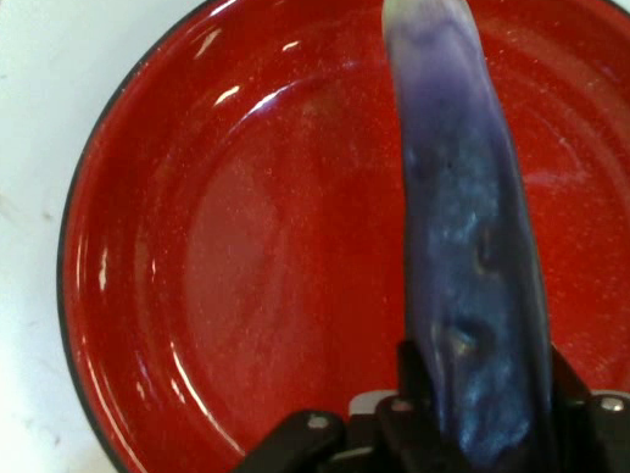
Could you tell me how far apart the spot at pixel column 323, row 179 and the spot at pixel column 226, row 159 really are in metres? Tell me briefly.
Roughly 0.040 m.
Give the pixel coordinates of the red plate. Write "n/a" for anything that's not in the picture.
column 245, row 267
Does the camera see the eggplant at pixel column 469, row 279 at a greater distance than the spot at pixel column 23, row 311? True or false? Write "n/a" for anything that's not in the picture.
false
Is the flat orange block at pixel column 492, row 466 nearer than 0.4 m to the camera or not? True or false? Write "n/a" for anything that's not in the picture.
n/a
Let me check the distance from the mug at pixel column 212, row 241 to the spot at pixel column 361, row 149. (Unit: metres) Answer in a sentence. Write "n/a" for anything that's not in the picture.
n/a
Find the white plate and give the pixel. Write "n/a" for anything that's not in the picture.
n/a
